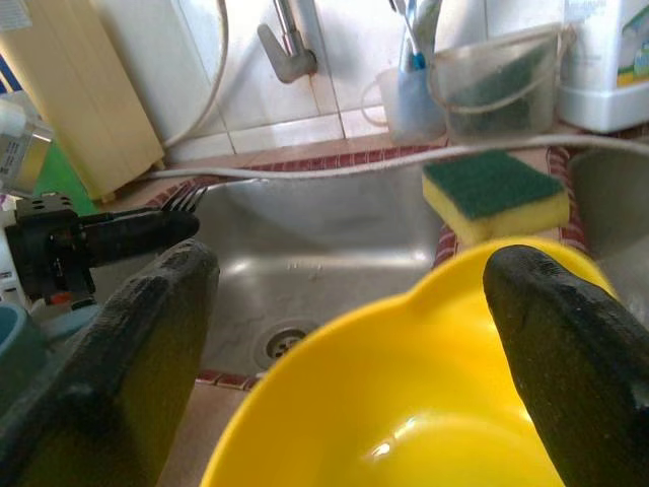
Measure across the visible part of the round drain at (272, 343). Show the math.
Physical size ~ 7.9 cm
Edge pixels: (255, 359), (304, 318)
Size in pixels = sqrt((304 - 255)**2 + (359 - 318)**2) = 64 px
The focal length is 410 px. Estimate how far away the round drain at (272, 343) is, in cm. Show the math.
Depth = focal length * physical size / size in pixels = 410 * 7.9 / 64 = 50.6 cm
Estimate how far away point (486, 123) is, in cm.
38.5
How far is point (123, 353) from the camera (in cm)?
5.9
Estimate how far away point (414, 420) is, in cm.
13.4
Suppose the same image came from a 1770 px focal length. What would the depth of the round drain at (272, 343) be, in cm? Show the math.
Depth = focal length * physical size / size in pixels = 1770 * 7.9 / 64 = 218.5 cm
